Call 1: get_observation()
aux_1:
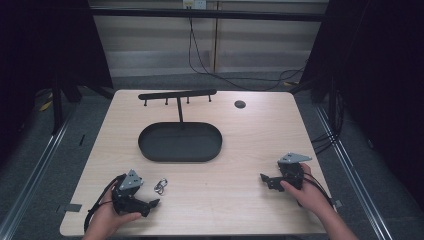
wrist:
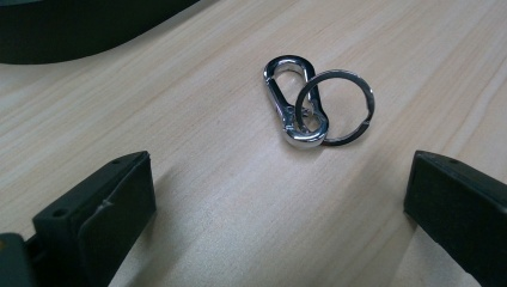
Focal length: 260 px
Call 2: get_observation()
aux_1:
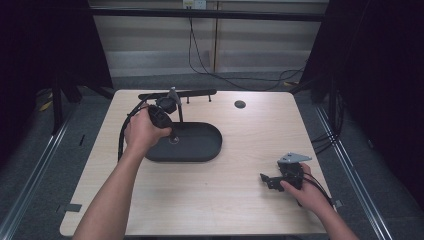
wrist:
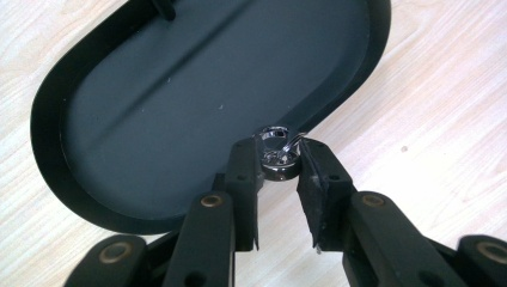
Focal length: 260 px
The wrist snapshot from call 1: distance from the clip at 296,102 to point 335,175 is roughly three centimetres
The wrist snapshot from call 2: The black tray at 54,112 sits twenty centimetres from the camera.
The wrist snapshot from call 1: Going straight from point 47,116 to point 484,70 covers twenty-one centimetres.
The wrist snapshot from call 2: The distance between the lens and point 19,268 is twenty-two centimetres.
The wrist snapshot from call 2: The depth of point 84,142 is twenty-one centimetres.
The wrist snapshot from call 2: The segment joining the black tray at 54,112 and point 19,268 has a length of fourteen centimetres.
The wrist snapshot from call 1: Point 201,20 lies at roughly fourteen centimetres from the camera.
